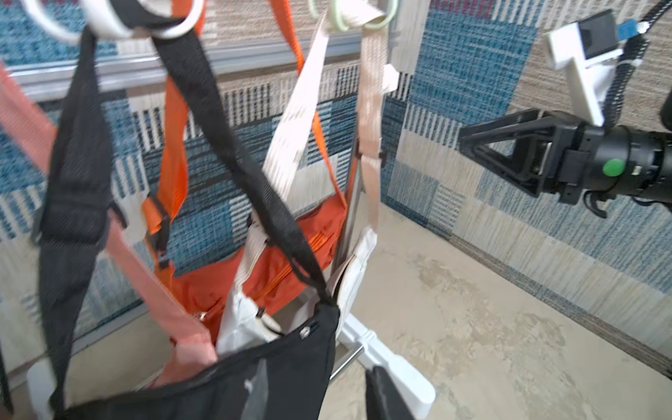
the spot at (214, 232) distance from lens:
635 mm
the spot at (401, 124) observed depth:
830 mm
further back: the spot at (588, 104) or the spot at (460, 253):
The spot at (460, 253)
viewer distance to the spot at (666, 93):
510 mm
lens-to-spot at (660, 288) distance:
613 mm
the spot at (669, 346) distance to camera:
639 mm
